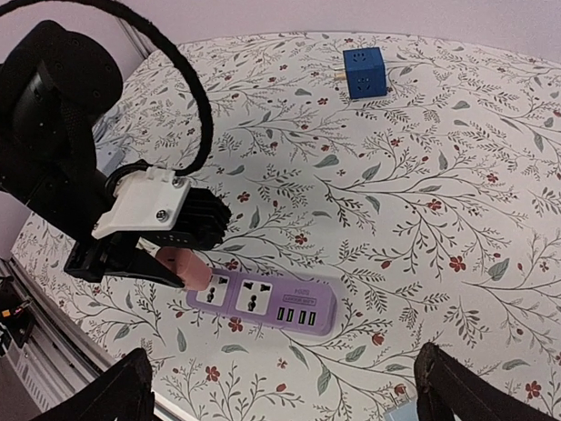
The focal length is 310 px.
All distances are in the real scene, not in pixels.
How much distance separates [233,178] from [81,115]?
30.6cm

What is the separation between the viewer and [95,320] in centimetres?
38.3

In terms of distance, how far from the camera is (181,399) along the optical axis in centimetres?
29.6

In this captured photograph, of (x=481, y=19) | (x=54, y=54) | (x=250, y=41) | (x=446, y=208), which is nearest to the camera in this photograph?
(x=54, y=54)

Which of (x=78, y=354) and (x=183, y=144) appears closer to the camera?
(x=78, y=354)

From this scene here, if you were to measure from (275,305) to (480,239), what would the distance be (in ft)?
0.767

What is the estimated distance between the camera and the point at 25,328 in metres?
0.398

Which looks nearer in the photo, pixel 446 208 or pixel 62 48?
pixel 62 48

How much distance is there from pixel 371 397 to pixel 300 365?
79mm

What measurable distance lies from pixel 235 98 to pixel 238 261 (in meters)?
0.316

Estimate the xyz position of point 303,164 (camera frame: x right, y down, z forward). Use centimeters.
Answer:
(3.1, -6.2, 41.5)

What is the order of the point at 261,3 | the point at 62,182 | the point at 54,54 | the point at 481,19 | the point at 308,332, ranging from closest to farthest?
the point at 54,54 → the point at 62,182 → the point at 308,332 → the point at 481,19 → the point at 261,3

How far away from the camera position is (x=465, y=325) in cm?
25.8

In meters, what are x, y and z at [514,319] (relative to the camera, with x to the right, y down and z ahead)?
(0.238, 0.112, 0.241)

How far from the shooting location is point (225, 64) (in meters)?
0.619

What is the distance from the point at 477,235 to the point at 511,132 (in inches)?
7.06

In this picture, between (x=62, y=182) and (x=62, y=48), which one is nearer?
(x=62, y=48)

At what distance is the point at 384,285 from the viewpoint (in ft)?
0.999

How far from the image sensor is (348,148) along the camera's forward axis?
407 millimetres

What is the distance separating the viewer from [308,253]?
348mm

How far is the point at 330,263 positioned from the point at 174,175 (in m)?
0.206

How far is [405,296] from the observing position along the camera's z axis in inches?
11.49

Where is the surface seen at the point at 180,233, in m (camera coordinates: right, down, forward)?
(-0.059, 0.013, 0.176)
